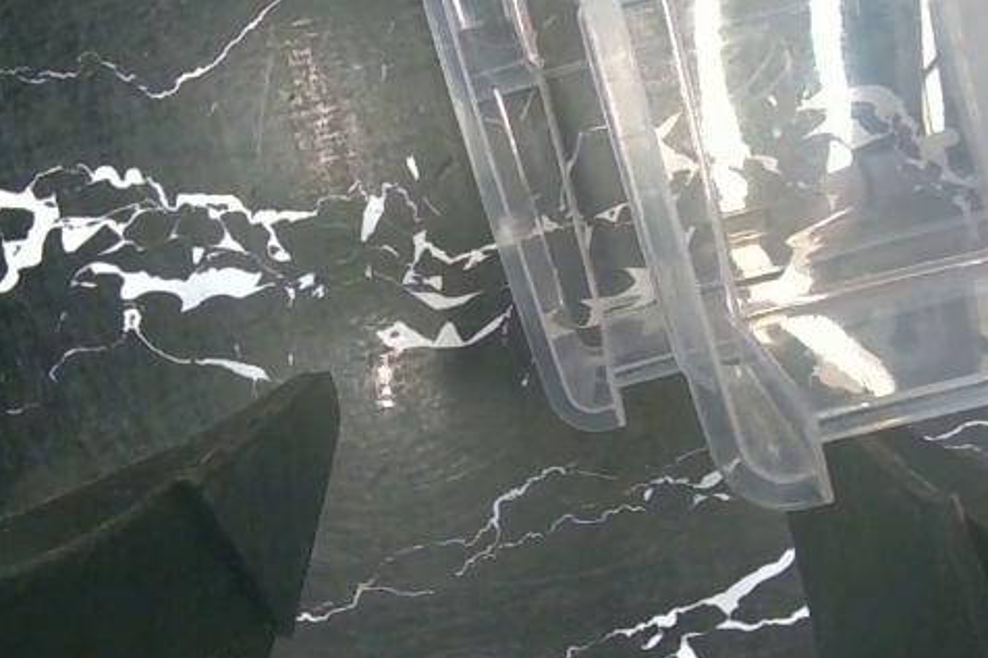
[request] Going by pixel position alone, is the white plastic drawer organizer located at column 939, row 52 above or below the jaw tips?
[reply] In the image, the white plastic drawer organizer located at column 939, row 52 is above the jaw tips.
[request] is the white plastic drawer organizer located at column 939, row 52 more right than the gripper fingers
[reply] yes
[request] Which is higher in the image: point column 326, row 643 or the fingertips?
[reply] The fingertips are higher in the image.
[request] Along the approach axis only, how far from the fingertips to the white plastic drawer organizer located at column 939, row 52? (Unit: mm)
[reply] The white plastic drawer organizer located at column 939, row 52 is 108 millimetres ahead.
